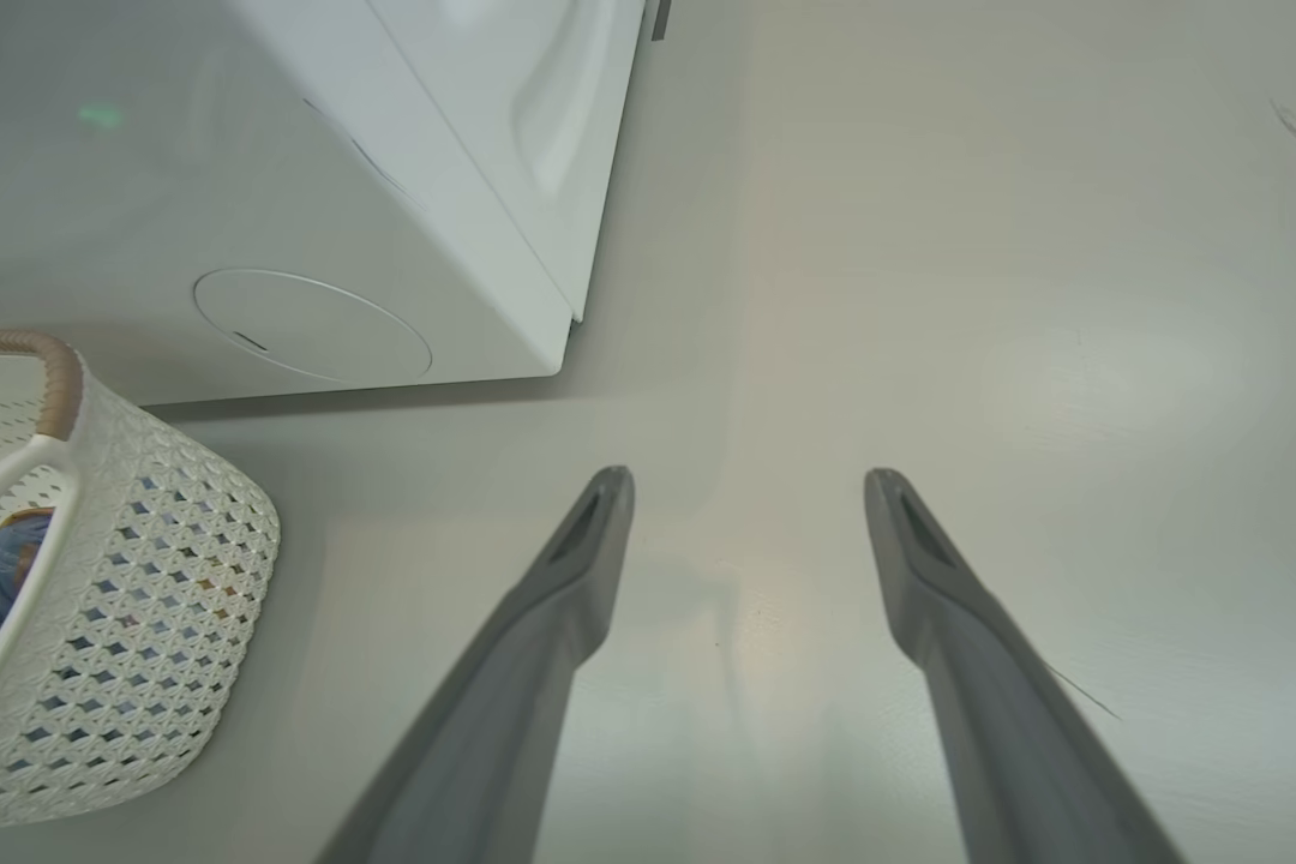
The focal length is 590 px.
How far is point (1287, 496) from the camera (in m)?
0.27
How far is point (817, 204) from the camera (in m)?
0.41
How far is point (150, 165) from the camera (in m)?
0.21
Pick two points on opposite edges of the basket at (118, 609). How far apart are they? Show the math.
True size ≈ 20.2 cm
Edges: (118, 396), (118, 802)
Size in pixels = 802 - 396 = 406 px
